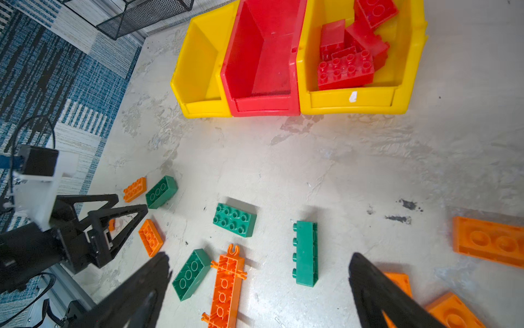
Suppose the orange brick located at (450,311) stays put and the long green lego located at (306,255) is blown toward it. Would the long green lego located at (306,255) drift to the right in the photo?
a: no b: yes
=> b
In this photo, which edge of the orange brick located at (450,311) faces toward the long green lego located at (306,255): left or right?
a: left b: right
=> a
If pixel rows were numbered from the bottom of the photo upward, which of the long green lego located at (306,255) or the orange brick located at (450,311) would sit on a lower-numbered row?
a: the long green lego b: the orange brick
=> b
